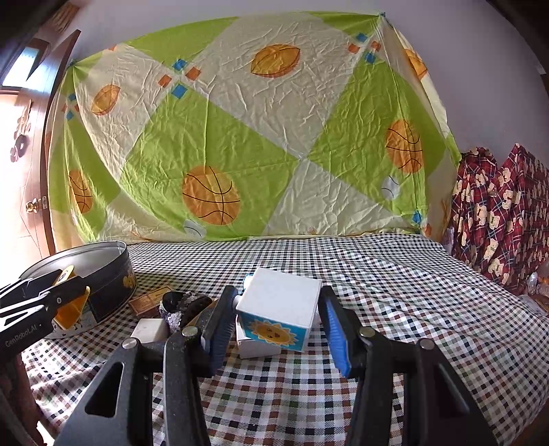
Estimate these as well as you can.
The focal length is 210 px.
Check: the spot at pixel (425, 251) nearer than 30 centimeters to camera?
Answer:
No
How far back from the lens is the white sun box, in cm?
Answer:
9.7
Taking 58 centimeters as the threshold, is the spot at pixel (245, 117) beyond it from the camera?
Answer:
No
